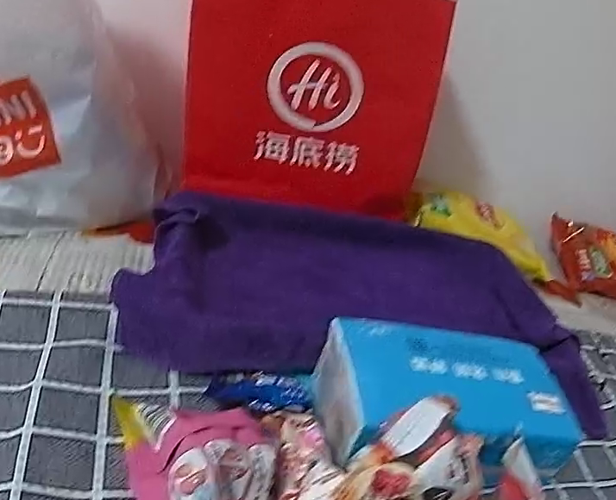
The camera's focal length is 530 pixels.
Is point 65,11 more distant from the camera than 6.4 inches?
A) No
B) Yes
B) Yes
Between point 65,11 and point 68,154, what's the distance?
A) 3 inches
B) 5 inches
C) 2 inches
B) 5 inches
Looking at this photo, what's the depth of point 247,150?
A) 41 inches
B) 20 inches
B) 20 inches
